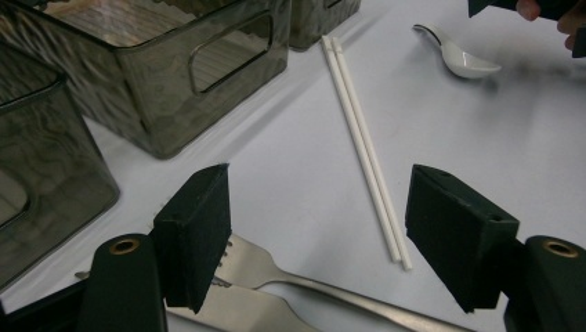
Checking: how far is the white ceramic spoon at pixel (463,58) from my camera right now, in cm? Format: JSON

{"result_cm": 29.0}

Can you tell me whether point (530,293) or point (546,227) is closer to the camera? Format: JSON

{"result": "point (530,293)"}

Point (518,119) farther than point (36,151) by, in cm? Format: JSON

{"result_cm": 13.1}

